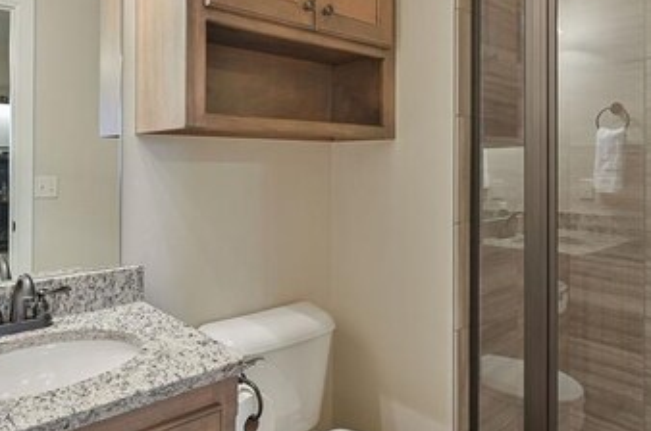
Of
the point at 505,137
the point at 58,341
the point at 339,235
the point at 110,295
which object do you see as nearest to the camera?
the point at 58,341

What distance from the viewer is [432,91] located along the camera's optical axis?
1673mm

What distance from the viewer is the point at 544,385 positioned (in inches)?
66.1

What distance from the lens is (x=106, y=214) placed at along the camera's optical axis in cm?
142

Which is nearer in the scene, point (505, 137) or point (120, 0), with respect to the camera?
point (120, 0)

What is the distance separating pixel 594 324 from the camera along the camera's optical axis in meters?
1.88

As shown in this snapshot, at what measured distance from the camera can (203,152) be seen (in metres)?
1.61

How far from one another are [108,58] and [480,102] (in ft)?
3.90

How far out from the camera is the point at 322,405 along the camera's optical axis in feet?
6.61

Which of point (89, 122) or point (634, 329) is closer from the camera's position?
point (89, 122)

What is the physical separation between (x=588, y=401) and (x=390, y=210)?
90 centimetres

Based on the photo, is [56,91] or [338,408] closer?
[56,91]

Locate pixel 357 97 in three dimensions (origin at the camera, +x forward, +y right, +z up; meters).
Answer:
(1.84, 0.11, 0.44)

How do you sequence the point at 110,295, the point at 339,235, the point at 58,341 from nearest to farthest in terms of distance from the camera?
the point at 58,341, the point at 110,295, the point at 339,235

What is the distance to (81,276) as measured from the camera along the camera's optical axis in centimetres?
134

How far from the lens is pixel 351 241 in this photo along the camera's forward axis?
1976mm

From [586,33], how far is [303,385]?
146 centimetres

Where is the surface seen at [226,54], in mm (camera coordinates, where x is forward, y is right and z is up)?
(1548, -322, 518)

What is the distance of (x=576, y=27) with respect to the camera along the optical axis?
1.62 m

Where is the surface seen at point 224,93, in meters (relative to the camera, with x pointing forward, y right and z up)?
(1.55, -0.33, 0.39)

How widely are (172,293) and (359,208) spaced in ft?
2.48

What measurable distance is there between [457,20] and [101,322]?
1.37m

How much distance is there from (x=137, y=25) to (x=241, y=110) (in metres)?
0.41
